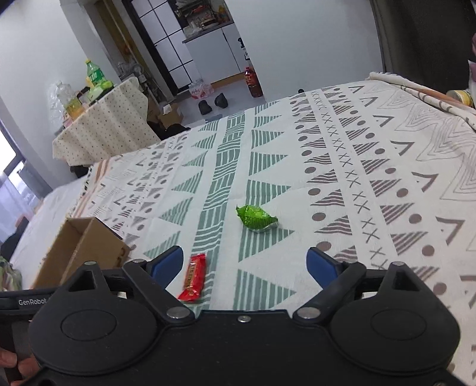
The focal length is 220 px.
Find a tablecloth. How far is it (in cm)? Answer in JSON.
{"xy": [357, 178], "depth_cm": 29.6}
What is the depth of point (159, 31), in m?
2.429
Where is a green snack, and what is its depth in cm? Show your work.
Position in the image: (256, 219)
Edges: (248, 229), (261, 208)
Apparent size = sqrt((261 - 248)**2 + (229 - 208)**2) = 25 px
Actual size ~ 3.3 cm
Depth = focal length * actual size / apparent size = 220 * 3.3 / 25 = 29.0 cm
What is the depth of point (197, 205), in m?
0.391
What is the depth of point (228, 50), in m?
2.254
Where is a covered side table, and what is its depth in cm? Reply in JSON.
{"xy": [104, 125], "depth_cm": 83.6}
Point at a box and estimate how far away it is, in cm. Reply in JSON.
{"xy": [80, 252], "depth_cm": 26.8}
